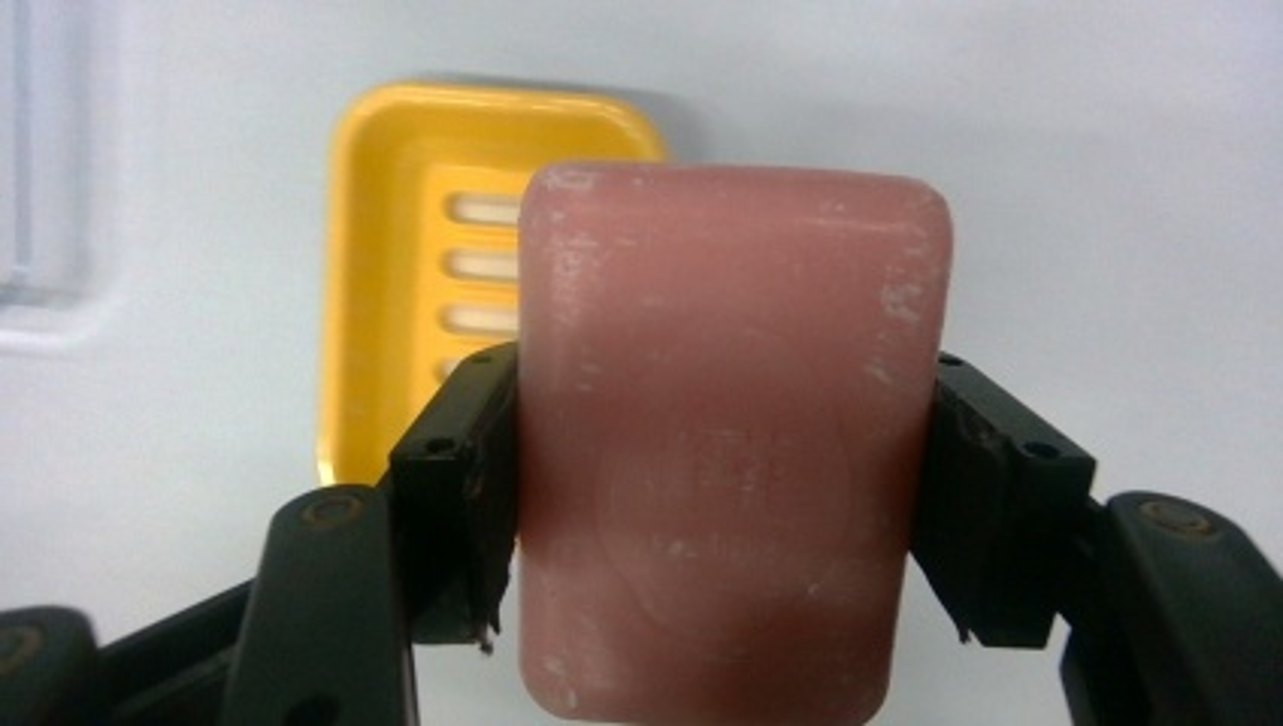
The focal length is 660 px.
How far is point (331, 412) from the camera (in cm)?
19.0
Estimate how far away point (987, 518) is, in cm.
7.2
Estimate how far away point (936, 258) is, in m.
0.077
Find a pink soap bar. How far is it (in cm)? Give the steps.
Position in the image: (733, 288)
Opposite edges: (521, 443), (921, 443)
Apparent span = 921 - 521 = 400 px
Actual span ≈ 5.0 cm
Depth = focal length × actual span / apparent span = 660 × 5.0 / 400 = 8.2 cm
